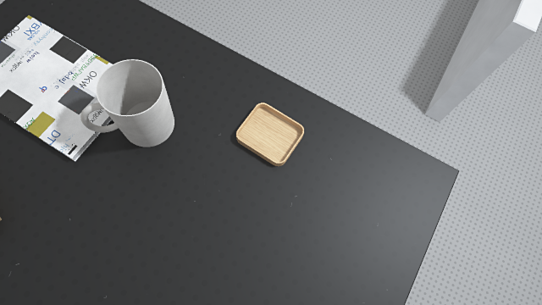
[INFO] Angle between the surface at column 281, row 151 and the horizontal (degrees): 0 deg
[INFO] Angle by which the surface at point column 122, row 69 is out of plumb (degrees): 1 deg
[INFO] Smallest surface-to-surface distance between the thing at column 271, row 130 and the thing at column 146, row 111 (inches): 4 inches
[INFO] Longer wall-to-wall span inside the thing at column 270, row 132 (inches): 4 inches
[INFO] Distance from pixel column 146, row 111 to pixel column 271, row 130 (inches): 8 inches
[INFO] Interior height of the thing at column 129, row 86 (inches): 4 inches
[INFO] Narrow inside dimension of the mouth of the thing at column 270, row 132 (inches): 3 inches
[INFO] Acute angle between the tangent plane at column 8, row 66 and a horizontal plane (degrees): 0 deg
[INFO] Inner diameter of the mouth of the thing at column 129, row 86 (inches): 3 inches
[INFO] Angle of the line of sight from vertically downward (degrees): 22 deg
